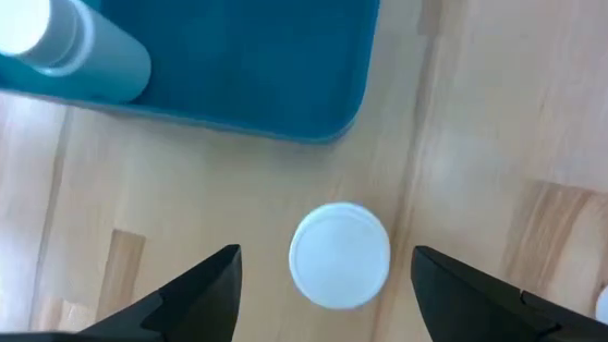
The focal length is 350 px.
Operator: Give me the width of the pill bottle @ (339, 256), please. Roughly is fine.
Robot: Approximately 4 centimeters
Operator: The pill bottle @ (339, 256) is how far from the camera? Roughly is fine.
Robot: Approximately 13 centimeters
